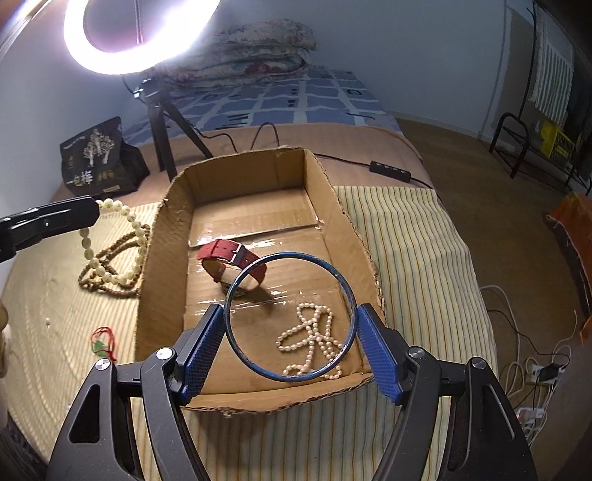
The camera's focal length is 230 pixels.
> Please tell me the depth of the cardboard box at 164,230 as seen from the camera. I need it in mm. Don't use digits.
two hundred ten millimetres
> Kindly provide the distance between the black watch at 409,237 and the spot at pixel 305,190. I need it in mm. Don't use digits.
no black watch visible
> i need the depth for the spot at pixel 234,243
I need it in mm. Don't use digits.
one hundred eighty-one millimetres
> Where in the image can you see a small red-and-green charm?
102,342
